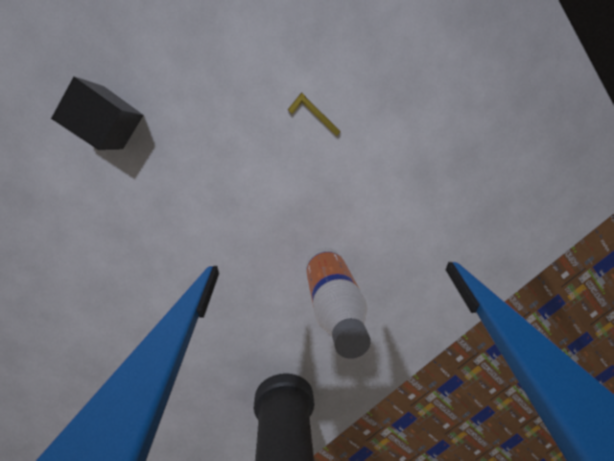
### Tell me the distance from the viewpoint to the hex key seen at <314, 110>.
It's 0.315 meters away.

### Less than 0.11 meters from the camera: is that where the cube seen at <96, 115> is?
No

### Measure how far the bottle seen at <338, 303> and point <207, 196> are from each other.
approx 0.198 meters

### Need the closer of point <431, 156> and the bottle seen at <338, 303> to the camera.
The bottle seen at <338, 303> is nearer.

### how far is the hex key seen at <314, 110> from point <431, 156> in real life
Best guess: 0.153 meters.

